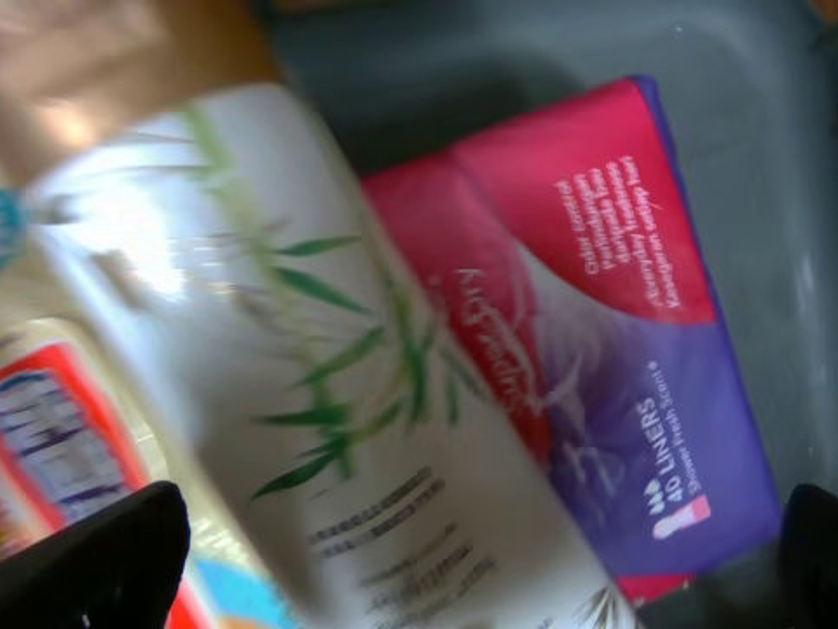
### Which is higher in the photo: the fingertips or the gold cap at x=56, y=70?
The gold cap at x=56, y=70

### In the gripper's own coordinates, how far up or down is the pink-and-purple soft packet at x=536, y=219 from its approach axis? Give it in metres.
Up by 0.036 metres

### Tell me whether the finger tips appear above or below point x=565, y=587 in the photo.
Above

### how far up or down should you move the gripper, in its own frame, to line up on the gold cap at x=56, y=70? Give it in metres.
Up by 0.069 metres

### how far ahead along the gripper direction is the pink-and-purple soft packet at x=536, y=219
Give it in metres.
Around 0.054 metres

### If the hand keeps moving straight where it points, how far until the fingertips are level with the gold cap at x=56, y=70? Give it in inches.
Around 0.5 inches

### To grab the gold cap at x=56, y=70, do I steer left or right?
Left

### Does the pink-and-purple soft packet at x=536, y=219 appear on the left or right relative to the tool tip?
Right

